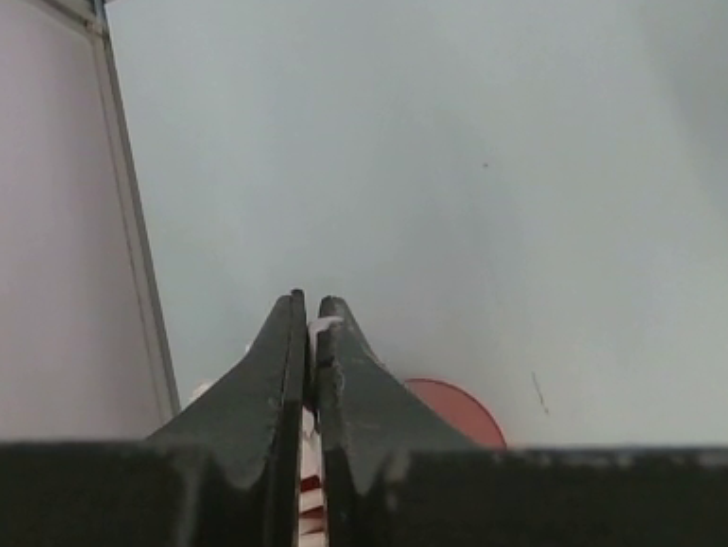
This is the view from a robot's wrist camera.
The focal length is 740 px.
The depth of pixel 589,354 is 450 millimeters.
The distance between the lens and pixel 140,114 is 567 millimeters.
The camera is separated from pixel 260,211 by 526 millimeters.
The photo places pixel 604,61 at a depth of 463 millimeters.
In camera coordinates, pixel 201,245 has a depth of 538 millimeters.
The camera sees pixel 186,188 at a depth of 547 millimeters.
